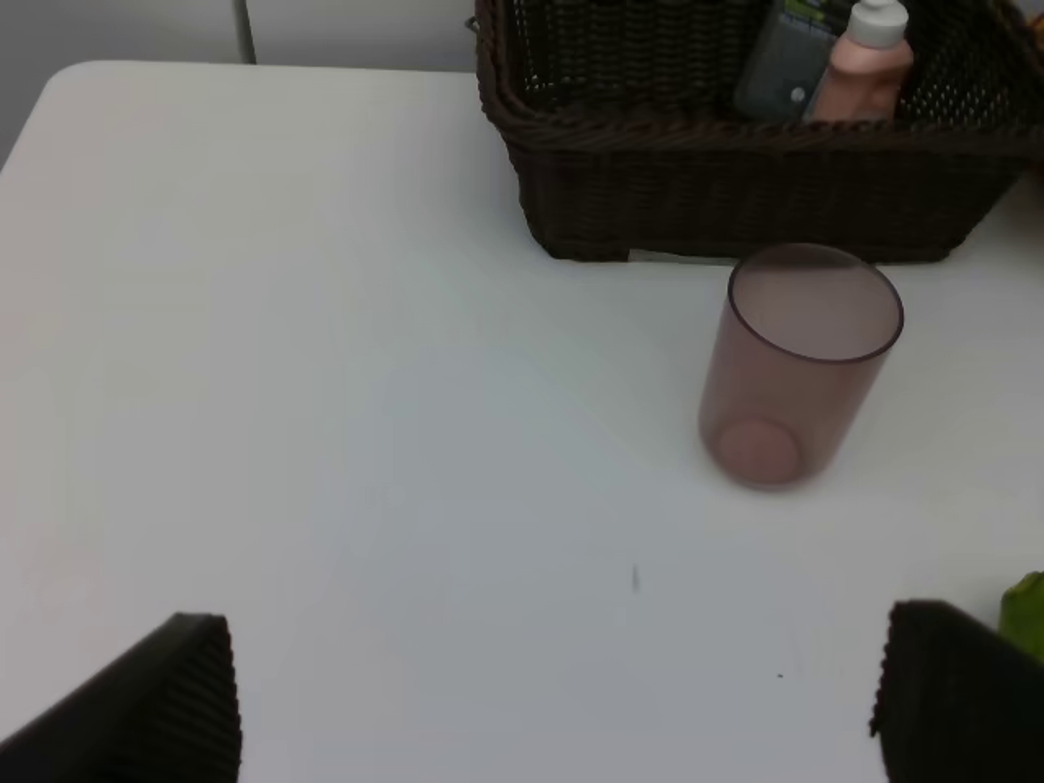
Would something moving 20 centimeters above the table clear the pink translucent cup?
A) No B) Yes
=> B
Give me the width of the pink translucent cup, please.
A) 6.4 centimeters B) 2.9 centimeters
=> A
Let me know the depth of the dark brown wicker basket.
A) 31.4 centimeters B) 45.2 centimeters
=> B
